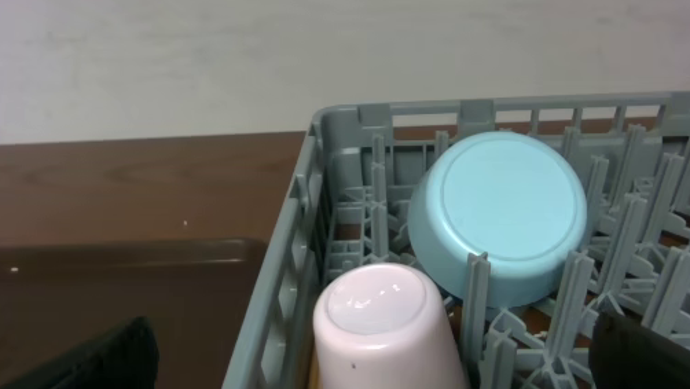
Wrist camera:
What's the camera's distance to the spot at pixel column 396, row 83?
Answer:
57 cm
How far does the camera sit from the spot at pixel column 59, row 296?
Answer:
36 cm
What's the camera's distance to the spot at pixel column 237, row 371?
Answer:
17 cm
Which has the larger distance to the camera, the spot at pixel column 101, row 161 or the spot at pixel column 591, row 307?
Answer:
the spot at pixel column 101, row 161
The spot at pixel column 265, row 140 is less than 100 cm from camera, true? (yes/no)
Answer:
yes
Could you estimate how far the spot at pixel column 546, row 19 is from the camera?
Answer:
52 cm
Tell me how far it is between the spot at pixel column 265, row 140 and the spot at pixel column 237, row 371.
Answer:
46 cm
